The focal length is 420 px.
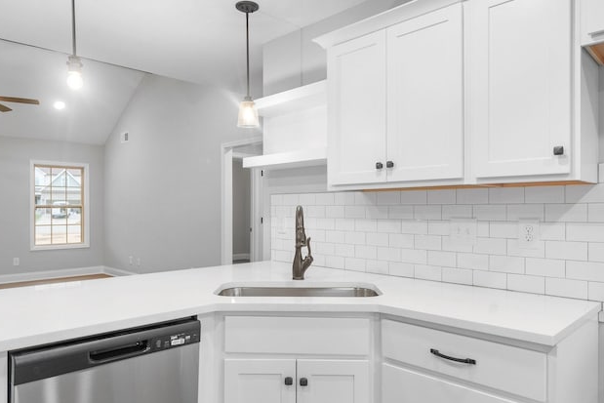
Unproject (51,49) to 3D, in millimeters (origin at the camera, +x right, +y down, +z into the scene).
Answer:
(-1968, -1194, 3281)

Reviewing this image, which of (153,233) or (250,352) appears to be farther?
(153,233)

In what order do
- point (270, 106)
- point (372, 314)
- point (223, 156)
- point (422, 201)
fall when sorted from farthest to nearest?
1. point (223, 156)
2. point (270, 106)
3. point (422, 201)
4. point (372, 314)

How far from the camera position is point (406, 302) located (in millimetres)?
1648

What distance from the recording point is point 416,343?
1525mm

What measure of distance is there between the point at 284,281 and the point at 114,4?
1947mm

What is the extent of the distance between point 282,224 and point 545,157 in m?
1.78

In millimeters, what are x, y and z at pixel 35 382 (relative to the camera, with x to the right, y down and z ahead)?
(-791, 536, 1245)

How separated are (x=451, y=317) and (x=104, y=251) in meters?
4.91

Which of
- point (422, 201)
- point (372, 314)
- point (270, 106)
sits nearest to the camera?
point (372, 314)

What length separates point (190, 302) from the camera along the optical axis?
166 cm

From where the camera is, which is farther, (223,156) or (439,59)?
(223,156)

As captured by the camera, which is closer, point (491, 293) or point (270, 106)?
point (491, 293)

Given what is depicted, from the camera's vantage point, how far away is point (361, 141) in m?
2.07

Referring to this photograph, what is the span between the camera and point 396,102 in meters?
1.93

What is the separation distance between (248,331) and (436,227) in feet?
3.47

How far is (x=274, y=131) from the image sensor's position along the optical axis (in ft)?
9.56

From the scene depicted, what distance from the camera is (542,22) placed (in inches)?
58.8

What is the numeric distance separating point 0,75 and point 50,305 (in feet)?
13.9

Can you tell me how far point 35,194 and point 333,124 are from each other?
154 inches

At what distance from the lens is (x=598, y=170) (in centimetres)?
161

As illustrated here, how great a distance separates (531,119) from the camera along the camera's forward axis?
152cm

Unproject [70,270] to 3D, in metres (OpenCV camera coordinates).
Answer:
(-2.77, 0.83, 5.01)
